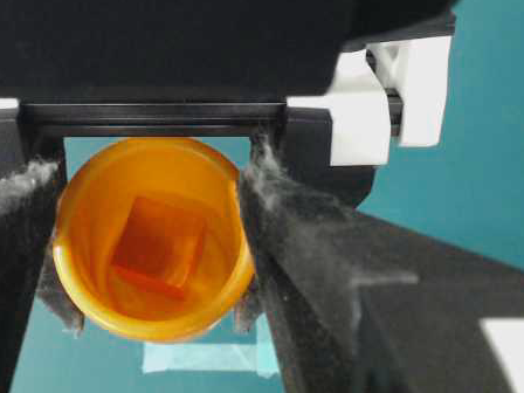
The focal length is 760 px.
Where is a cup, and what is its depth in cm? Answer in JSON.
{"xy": [150, 238], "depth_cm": 16.9}
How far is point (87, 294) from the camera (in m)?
0.156
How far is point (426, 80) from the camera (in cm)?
15.5
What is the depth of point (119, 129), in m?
0.159
